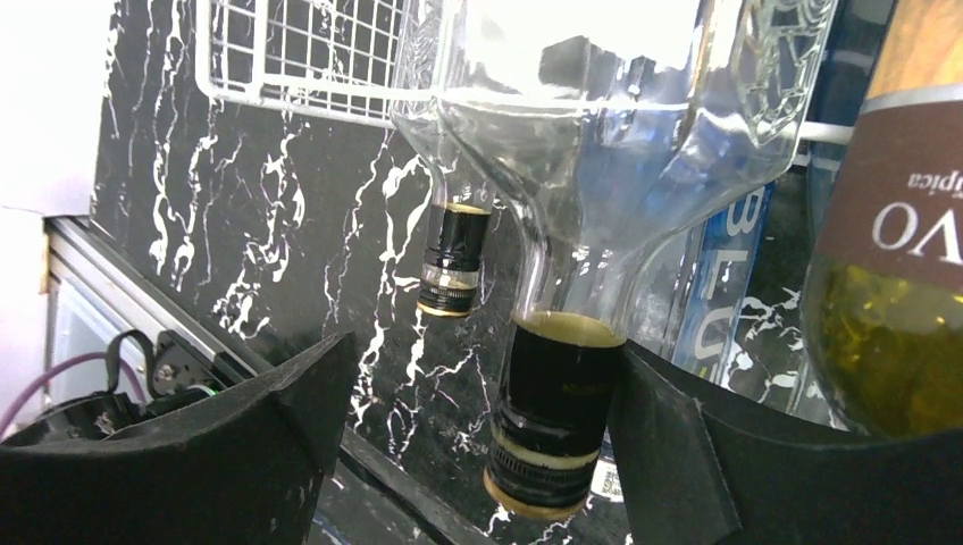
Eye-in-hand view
### from the fingertips, is the rack at column 307, row 57 under 20 inches away
True or false?
True

